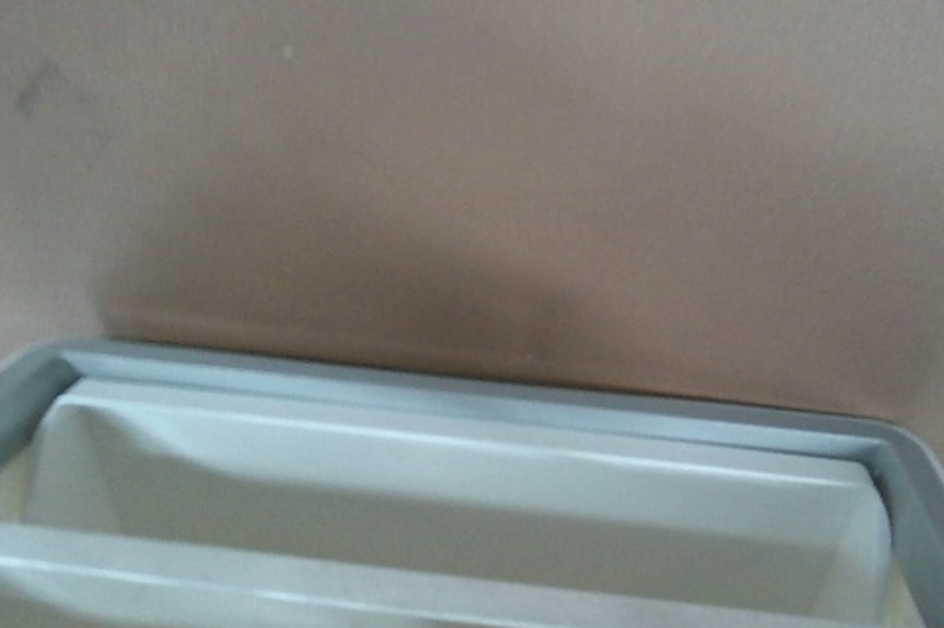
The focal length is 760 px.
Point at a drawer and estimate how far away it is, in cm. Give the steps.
Position in the image: (459, 523)
Edges: (33, 445), (887, 545)
Span in the image = √((887 − 33)² + (545 − 445)²) = 860 px
Physical span ≈ 24.9 cm
Distance = focal length × physical span ÷ span in the image = 760 × 24.9 ÷ 860 = 22.0 cm
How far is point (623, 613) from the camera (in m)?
0.17
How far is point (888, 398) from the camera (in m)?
0.23
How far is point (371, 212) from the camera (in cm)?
21.7
